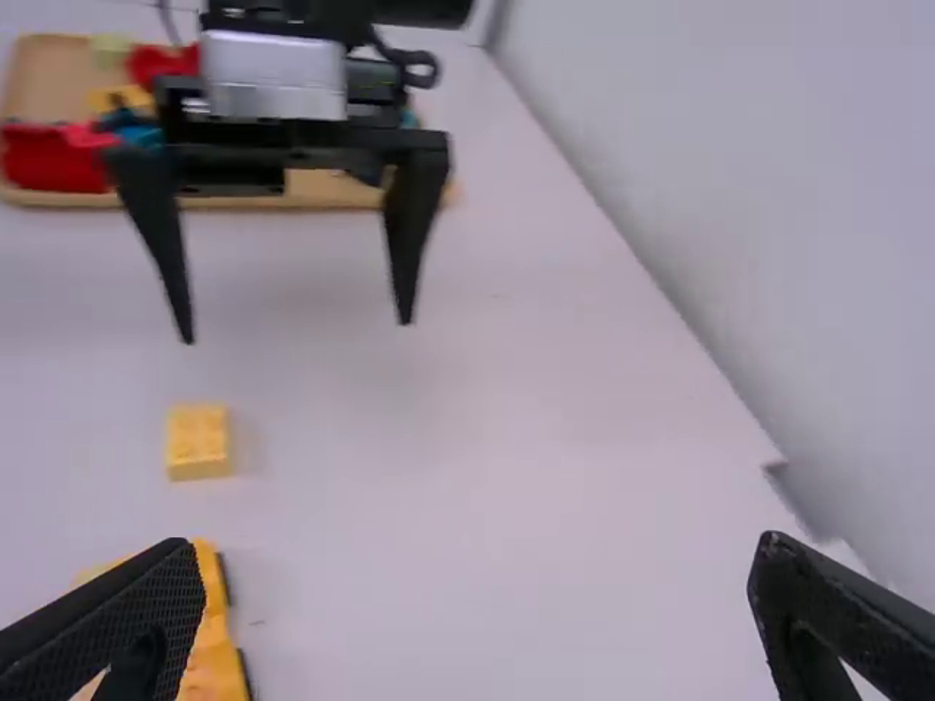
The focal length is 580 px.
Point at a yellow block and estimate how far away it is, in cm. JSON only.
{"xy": [196, 441], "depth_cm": 31.4}
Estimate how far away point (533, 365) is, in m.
0.445
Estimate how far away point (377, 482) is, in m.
0.346
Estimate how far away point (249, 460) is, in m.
0.334
